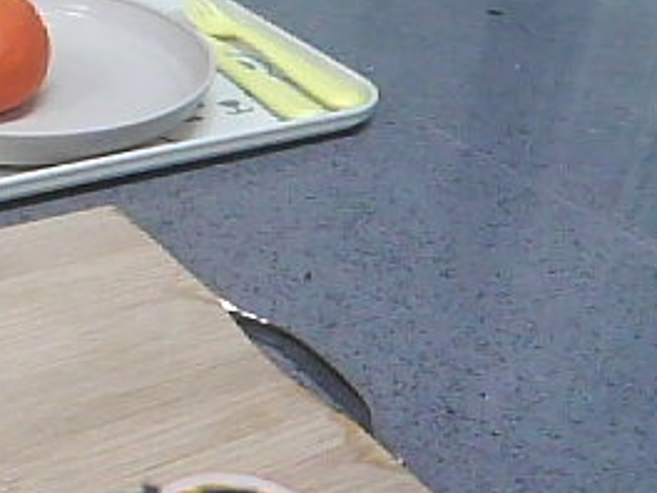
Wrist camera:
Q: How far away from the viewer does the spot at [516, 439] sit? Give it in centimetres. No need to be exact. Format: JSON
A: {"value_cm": 43}
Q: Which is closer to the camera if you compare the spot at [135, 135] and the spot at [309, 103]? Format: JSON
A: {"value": "spot at [135, 135]"}
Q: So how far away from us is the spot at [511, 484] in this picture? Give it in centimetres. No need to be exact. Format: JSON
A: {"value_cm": 40}
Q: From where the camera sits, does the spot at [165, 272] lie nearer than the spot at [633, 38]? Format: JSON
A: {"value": true}
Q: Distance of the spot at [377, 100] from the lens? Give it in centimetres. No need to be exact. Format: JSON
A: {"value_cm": 67}
